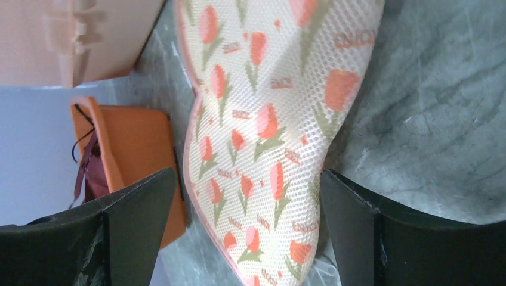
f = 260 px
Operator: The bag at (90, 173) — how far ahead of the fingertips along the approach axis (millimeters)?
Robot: 155
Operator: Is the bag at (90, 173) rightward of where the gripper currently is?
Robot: no
